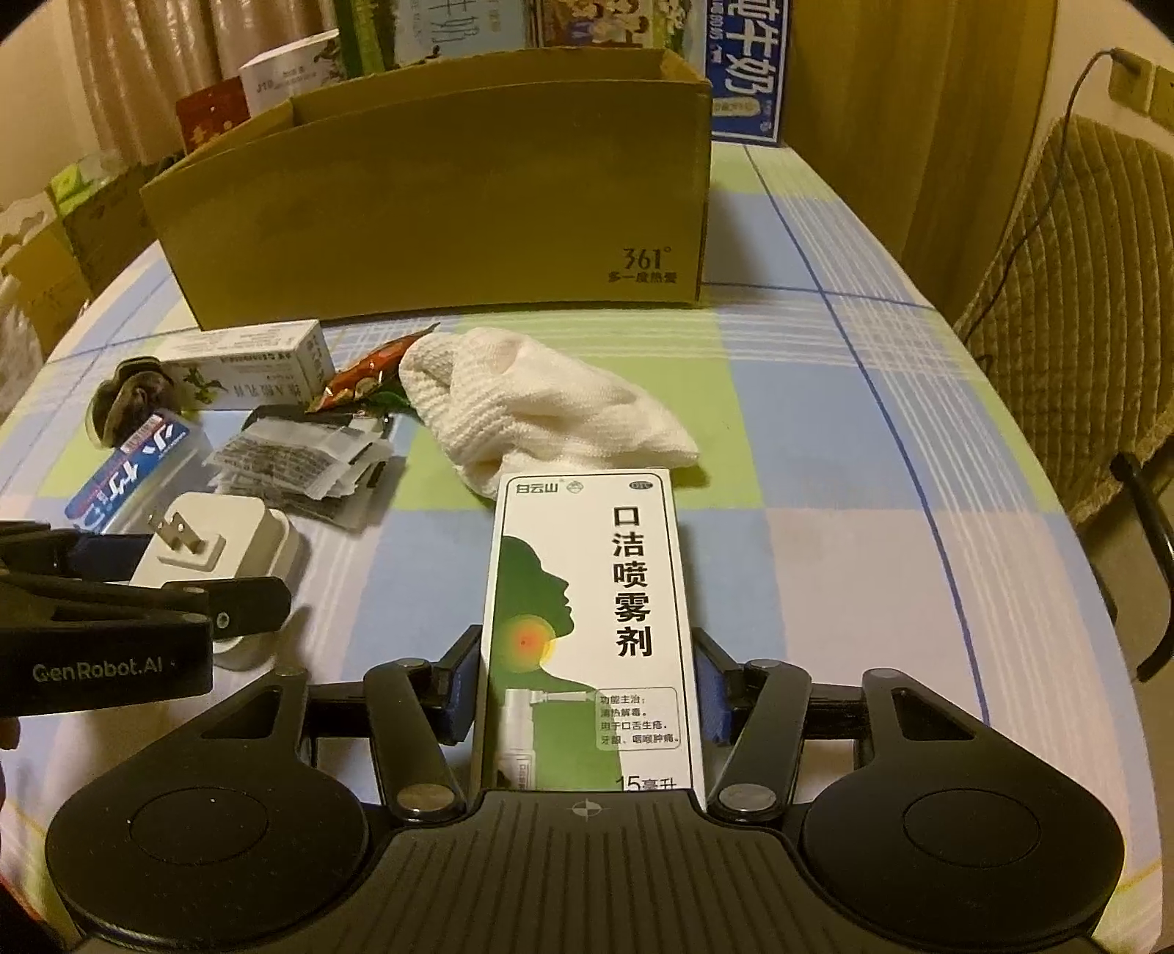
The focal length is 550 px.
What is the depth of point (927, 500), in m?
0.205
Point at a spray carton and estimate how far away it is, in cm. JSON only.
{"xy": [591, 639], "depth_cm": 12.6}
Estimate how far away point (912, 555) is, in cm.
18.9
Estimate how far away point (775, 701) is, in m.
0.083
